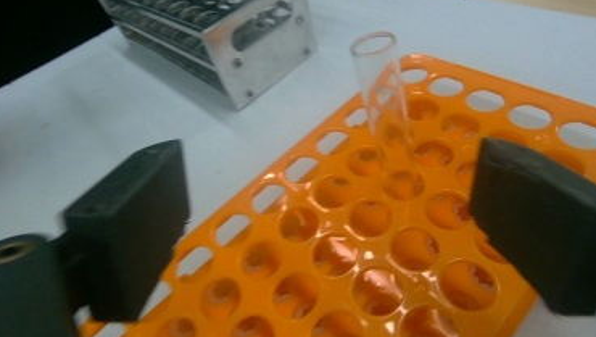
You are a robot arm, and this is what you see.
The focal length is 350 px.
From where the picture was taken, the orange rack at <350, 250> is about 14 cm away.
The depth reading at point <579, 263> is 6 cm.
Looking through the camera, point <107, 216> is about 6 cm away.
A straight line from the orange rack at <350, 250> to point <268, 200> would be 5 cm long.
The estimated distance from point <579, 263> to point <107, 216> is 8 cm.
